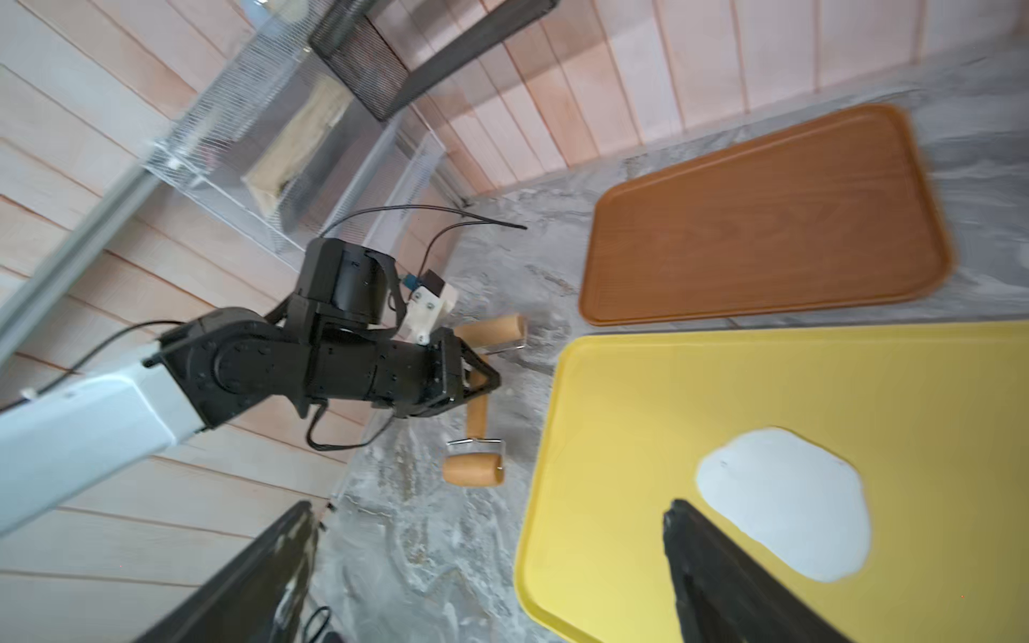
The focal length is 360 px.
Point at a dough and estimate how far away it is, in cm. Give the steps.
Position in the image: (786, 502)
Endpoints: (760, 543), (828, 451)
Span in pixels = √((828 - 760)² + (543 - 451)²) = 114 px
Actual span ≈ 8.2 cm
Depth = focal length · actual span / span in pixels = 360 · 8.2 / 114 = 25.9 cm
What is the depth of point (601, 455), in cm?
37.1
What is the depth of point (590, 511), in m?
0.35
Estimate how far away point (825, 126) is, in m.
0.40
